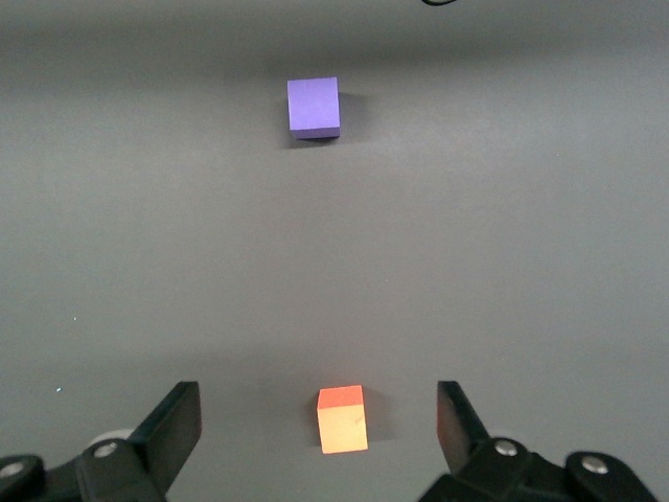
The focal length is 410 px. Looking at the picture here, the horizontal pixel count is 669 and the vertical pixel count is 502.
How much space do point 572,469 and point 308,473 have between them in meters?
0.582

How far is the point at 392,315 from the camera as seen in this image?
0.575 meters

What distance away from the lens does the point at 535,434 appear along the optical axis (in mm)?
587

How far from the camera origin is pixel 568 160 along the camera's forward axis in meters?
0.552

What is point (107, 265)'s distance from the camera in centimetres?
57.5

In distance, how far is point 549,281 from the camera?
1.861ft

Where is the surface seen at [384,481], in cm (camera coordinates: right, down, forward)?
(7.0, 34.1, 59.8)

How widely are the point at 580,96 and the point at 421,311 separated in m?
0.364

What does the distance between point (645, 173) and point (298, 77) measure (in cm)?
49.4

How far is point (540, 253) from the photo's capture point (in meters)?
0.564

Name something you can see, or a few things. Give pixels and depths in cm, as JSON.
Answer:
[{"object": "orange block", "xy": [342, 419], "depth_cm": 53.1}, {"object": "purple block", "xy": [315, 108], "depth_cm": 49.8}]

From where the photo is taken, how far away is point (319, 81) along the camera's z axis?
0.497 metres

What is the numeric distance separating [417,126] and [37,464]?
537mm

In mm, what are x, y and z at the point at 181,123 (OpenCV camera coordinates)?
(-215, -178, 556)

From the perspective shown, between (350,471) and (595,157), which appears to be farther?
(350,471)

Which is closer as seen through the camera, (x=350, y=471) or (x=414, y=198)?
(x=414, y=198)

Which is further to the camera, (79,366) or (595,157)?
(79,366)

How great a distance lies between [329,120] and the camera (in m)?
0.500
